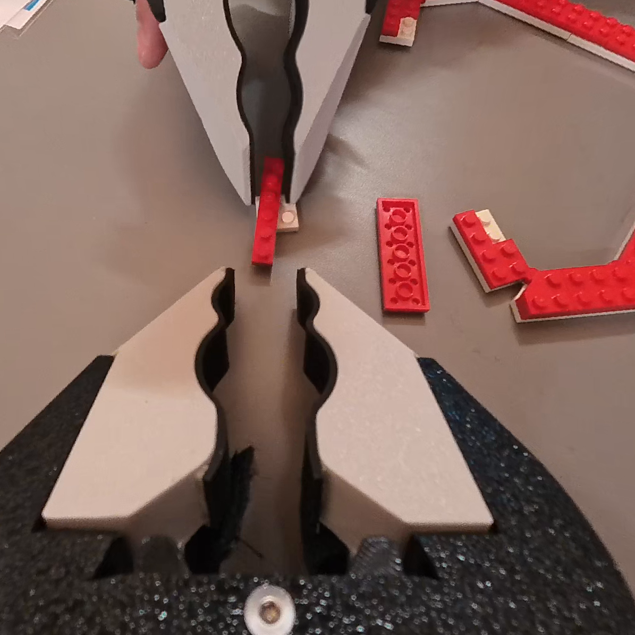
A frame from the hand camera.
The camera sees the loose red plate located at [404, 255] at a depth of 17.1 centimeters.
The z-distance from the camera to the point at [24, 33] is 19.5 centimeters.
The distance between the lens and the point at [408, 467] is 7.4 centimeters.
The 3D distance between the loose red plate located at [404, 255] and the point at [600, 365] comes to 7.8 centimeters.
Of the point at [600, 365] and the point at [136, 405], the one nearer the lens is the point at [136, 405].
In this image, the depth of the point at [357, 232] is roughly 17.6 centimeters.
